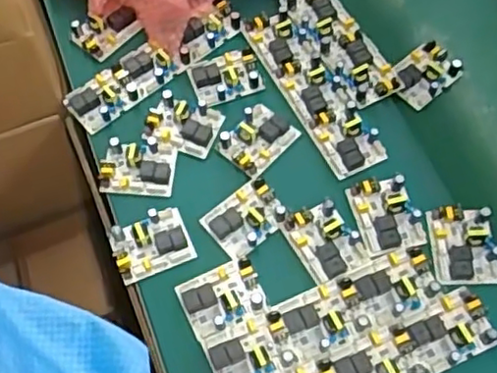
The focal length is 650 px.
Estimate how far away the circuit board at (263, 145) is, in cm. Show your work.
Edges: (281, 115), (232, 164)
True span ≈ 7.8 cm
Apparent span = √((281 − 232)² + (164 − 115)²) = 69 px
Distance from the camera = focal length × true span / apparent span = 650 × 7.8 / 69 = 73.5 cm
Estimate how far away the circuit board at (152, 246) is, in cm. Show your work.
Edges: (113, 256), (185, 227)
True span ≈ 8.3 cm
Apparent span = √((185 − 113)² + (256 − 227)²) = 78 px
Distance from the camera = focal length × true span / apparent span = 650 × 8.3 / 78 = 69.2 cm
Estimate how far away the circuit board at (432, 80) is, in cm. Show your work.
Edges: (397, 95), (448, 51)
True span ≈ 8.0 cm
Apparent span = √((448 − 397)² + (95 − 51)²) = 67 px
Distance from the camera = focal length × true span / apparent span = 650 × 8.0 / 67 = 77.6 cm
